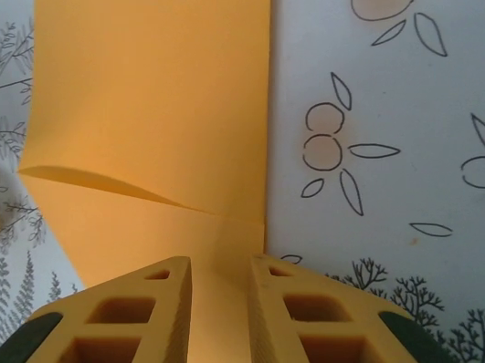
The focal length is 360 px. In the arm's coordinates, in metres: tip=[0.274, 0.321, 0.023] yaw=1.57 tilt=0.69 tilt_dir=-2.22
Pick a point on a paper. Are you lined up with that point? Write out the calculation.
Paper: pixel (142, 167)
Spot straight below the gripper: (233, 265)
Error right in the picture ≈ -0.032 m
Error up in the picture ≈ 0.026 m
Picture right, in the arm's axes = (cos(yaw), sin(yaw)) = (cos(1.57), sin(1.57)) = (0.001, 1.000)
Picture up, in the arm's axes = (-sin(yaw), cos(yaw)) = (-1.000, 0.001)
Move = error right × picture right + error up × picture up = -0.032 × (0.001, 1.000) + 0.026 × (-1.000, 0.001) = (-0.026, -0.032) m
New position = tip + move = (0.274, 0.321) + (-0.026, -0.032) = (0.248, 0.289) m
Length of the move = √((-0.026)² + (-0.032)²) = 0.041 m
Lined up (within 0.02 m)? 0.041 ≥ 0.02, so no
